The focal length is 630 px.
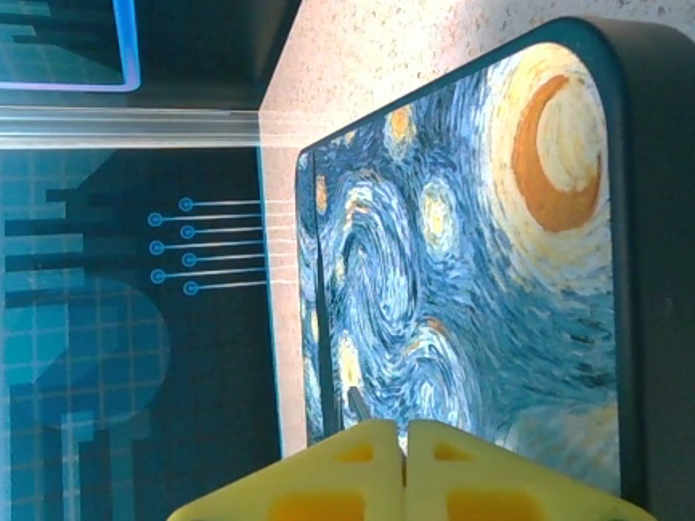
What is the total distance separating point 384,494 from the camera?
71 millimetres

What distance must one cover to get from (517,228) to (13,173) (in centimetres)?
82.5

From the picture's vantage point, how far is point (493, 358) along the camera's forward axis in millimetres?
101

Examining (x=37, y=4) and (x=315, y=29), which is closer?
(x=315, y=29)

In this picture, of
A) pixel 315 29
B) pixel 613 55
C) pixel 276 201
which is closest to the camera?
pixel 613 55

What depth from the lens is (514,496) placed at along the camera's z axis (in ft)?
0.237

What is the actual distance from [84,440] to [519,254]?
0.789 metres

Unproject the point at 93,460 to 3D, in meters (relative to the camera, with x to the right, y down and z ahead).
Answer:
(-0.295, 0.234, 0.774)

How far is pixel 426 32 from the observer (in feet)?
0.963

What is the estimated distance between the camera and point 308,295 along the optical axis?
0.697 feet

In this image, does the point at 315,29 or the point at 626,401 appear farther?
the point at 315,29

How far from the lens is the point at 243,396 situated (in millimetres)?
829

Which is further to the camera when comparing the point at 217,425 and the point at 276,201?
the point at 217,425

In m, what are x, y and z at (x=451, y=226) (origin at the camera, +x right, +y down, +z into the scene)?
(0.019, -0.006, 0.111)

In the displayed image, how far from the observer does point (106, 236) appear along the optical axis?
808mm

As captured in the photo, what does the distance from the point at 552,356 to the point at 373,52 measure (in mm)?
314

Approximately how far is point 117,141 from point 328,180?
0.706 m

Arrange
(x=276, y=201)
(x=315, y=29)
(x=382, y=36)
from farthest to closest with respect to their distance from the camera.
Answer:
(x=276, y=201) → (x=315, y=29) → (x=382, y=36)

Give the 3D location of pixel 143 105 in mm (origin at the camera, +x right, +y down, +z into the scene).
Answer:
(-255, -196, 798)

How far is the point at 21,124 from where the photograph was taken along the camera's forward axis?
0.774 metres

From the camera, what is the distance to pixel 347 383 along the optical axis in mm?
178

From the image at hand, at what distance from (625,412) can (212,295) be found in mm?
791

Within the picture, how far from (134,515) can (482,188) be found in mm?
794
